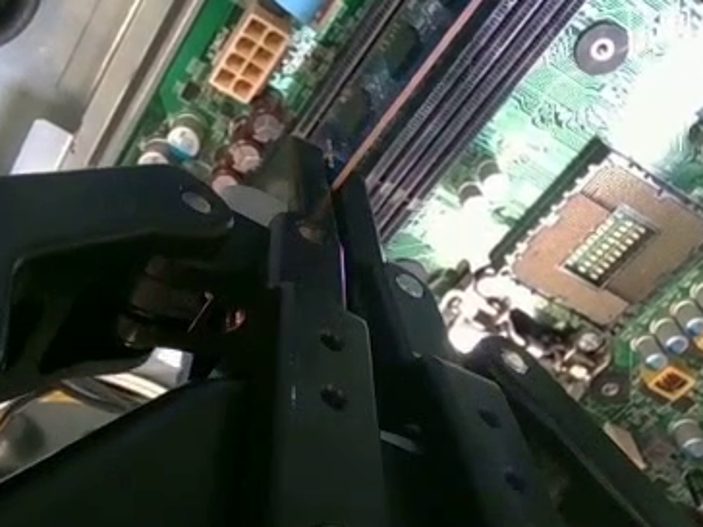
The real-world distance between the point at (462, 261) and the ram seen at (441, 37) is approximately 6.5 centimeters.
The distance separating the point at (669, 302) and the point at (236, 338) is roughly 14.9 centimeters.
From the viewpoint of this photo, the ram seen at (441, 37) is 16.1 centimeters away.
distance from the point at (170, 477) to the point at (555, 222) is roughly 14.4 centimeters
In camera coordinates, the point at (236, 338) has a depth of 10.6 centimeters.
The photo places the point at (157, 194) at a depth of 10.5 centimeters.
In camera coordinates, the point at (669, 302) has a depth of 21.5 centimeters.
